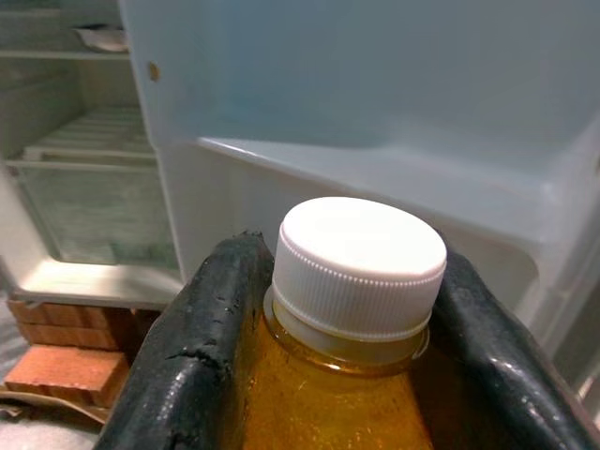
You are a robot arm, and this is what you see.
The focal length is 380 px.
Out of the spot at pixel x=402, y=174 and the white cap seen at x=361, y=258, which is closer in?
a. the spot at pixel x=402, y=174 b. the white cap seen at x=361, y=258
b. the white cap seen at x=361, y=258
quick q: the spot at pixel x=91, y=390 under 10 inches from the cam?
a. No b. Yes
a. No
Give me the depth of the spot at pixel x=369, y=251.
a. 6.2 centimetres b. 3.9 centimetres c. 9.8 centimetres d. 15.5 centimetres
a. 6.2 centimetres
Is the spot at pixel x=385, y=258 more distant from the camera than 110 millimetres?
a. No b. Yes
a. No
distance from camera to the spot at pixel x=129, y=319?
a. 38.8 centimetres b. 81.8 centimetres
b. 81.8 centimetres
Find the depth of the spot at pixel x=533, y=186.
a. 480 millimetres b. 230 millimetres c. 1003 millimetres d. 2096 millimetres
b. 230 millimetres
